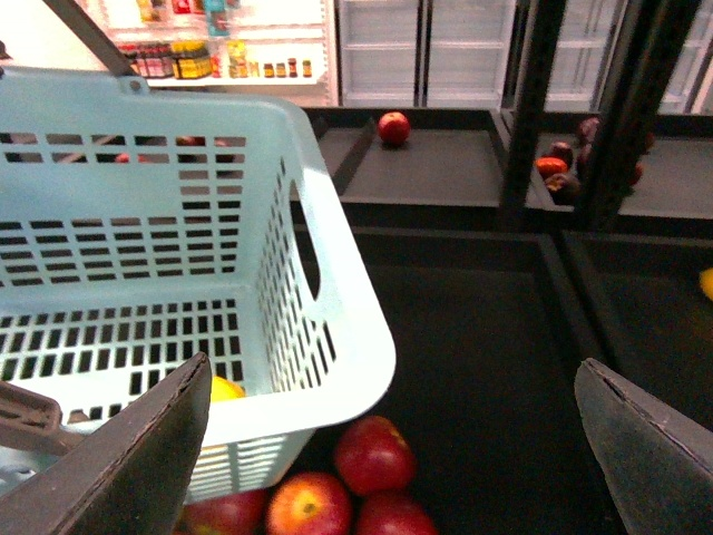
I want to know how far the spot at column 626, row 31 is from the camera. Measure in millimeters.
It's about 645 millimeters away.

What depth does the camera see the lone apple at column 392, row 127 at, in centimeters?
126.7 centimeters, roughly.

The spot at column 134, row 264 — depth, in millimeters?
It's 429 millimeters away.

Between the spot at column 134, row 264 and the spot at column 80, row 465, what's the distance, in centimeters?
Approximately 40.6 centimeters.

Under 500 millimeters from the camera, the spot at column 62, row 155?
yes

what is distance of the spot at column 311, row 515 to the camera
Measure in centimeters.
It's about 37.1 centimeters away.

